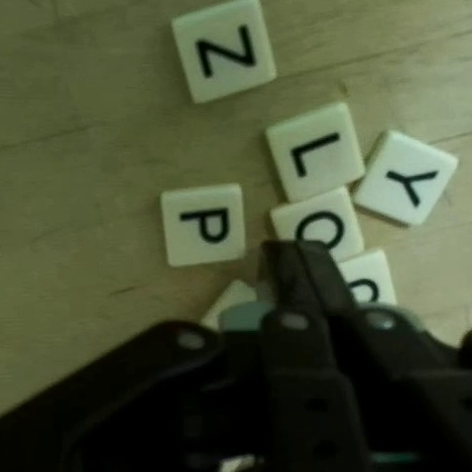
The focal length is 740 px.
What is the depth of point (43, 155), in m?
0.167
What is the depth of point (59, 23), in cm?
15.6
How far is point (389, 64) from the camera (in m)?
0.164
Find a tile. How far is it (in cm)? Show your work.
Location: (314, 143)
Edge pixels: (275, 166), (357, 138)
Apparent size = sqrt((357 - 275)^2 + (166 - 138)^2) = 87 px
True size: about 1.9 cm
Depth = focal length * true size / apparent size = 740 * 1.9 / 87 = 16.2 cm
